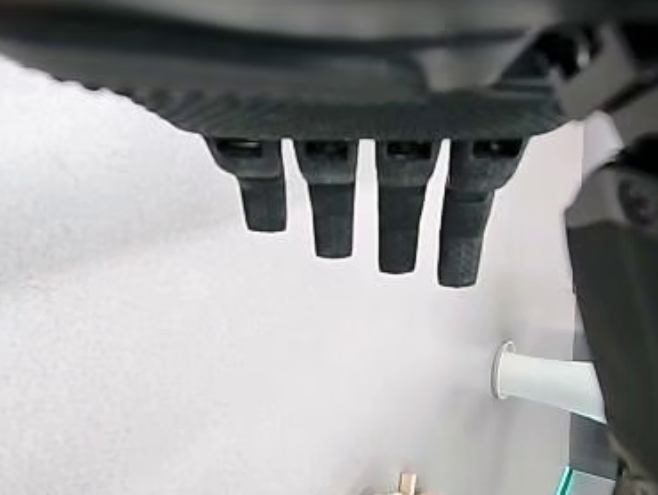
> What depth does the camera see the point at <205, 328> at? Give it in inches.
Approximately 36.5in.
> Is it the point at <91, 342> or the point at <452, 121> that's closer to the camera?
I'd say the point at <452, 121>.
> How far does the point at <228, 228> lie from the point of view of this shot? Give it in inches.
38.3in from the camera.
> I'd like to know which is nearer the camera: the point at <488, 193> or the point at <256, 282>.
The point at <488, 193>, I think.
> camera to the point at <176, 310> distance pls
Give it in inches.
Its depth is about 34.6in.
